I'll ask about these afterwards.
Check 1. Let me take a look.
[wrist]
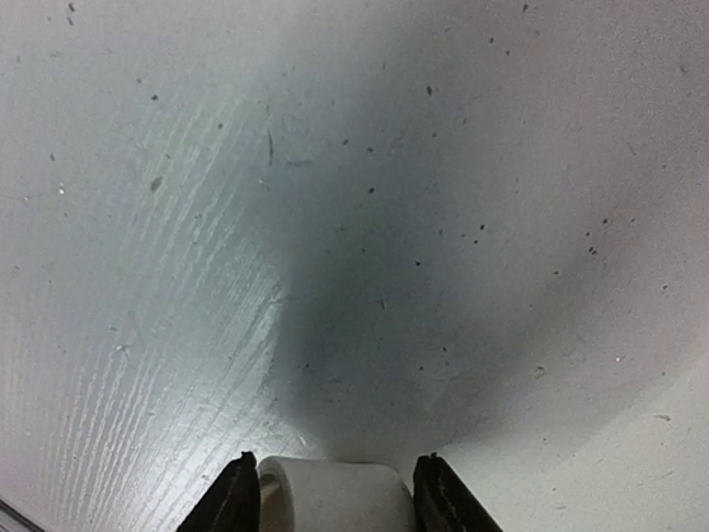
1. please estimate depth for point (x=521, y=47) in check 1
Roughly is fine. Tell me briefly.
About 7 cm.
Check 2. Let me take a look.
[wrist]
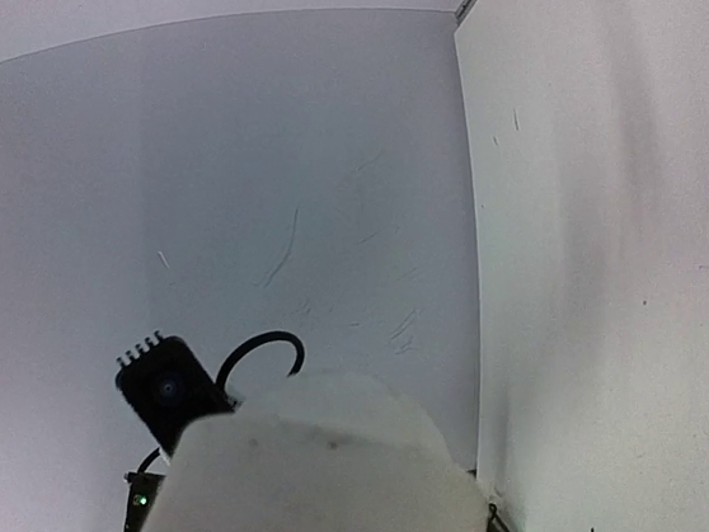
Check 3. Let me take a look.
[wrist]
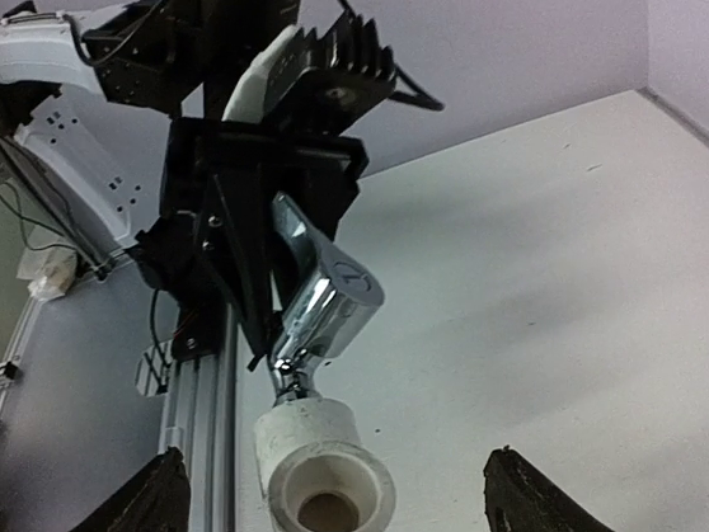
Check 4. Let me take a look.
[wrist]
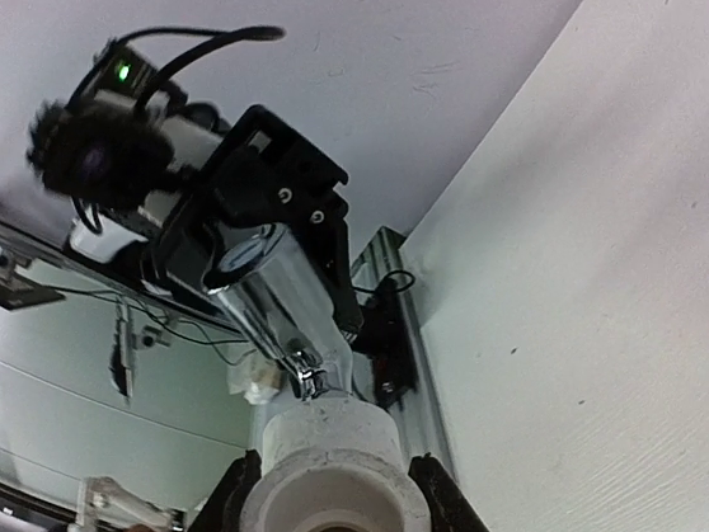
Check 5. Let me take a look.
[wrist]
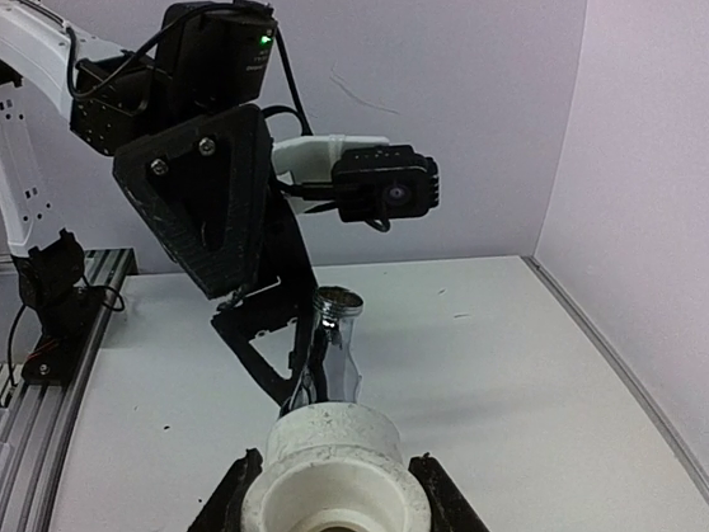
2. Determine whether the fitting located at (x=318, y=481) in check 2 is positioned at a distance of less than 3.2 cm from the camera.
No
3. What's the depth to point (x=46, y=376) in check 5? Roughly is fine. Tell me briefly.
The camera is 43 cm from point (x=46, y=376) in check 5.
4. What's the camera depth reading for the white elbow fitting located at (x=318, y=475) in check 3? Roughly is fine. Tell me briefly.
About 12 cm.
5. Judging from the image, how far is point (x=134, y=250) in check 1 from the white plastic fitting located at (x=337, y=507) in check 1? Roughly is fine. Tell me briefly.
Straight line: 7 cm.
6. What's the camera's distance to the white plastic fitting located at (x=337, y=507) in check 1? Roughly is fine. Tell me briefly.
Roughly 8 cm.
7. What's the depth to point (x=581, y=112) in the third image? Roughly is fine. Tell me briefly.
Somewhere near 61 cm.
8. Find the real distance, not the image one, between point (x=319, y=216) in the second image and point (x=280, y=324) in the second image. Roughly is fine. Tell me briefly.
Roughly 16 cm.
